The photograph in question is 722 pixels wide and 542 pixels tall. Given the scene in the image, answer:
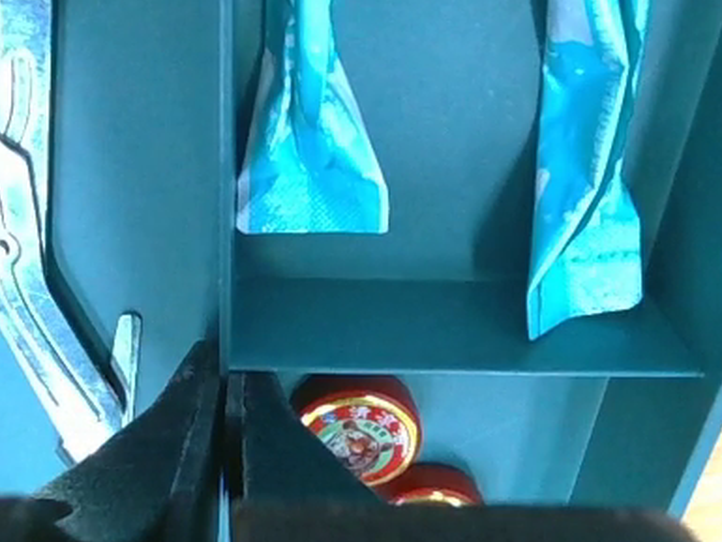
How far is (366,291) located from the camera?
0.176 metres

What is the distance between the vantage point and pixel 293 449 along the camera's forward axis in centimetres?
9.3

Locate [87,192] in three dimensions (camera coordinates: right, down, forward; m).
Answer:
(-0.058, -0.017, 0.164)

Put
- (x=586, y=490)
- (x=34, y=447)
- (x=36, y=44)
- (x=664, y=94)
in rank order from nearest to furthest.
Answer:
1. (x=36, y=44)
2. (x=664, y=94)
3. (x=34, y=447)
4. (x=586, y=490)

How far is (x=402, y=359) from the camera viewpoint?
16.0 centimetres

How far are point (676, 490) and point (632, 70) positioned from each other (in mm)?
86

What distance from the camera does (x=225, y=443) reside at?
10.2 centimetres

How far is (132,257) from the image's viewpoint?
0.569ft

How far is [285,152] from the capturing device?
0.149 metres

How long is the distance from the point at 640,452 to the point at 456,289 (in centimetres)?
5.6

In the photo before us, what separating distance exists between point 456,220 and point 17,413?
11.3 centimetres

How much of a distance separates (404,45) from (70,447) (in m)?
0.119

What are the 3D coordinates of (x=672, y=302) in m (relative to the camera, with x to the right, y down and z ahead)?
(0.063, 0.006, 0.175)

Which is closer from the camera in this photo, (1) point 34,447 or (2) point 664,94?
(2) point 664,94

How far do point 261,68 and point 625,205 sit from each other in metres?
0.076

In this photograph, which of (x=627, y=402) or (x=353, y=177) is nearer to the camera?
(x=353, y=177)

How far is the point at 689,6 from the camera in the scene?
0.158 meters

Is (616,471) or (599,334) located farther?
(616,471)

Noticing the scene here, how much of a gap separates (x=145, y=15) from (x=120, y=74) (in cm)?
1.2

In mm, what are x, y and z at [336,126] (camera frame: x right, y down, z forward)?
(-5, -27, 149)

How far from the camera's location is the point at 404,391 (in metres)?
0.196

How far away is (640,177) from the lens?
175 millimetres

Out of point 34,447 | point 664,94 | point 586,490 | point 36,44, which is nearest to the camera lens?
point 36,44
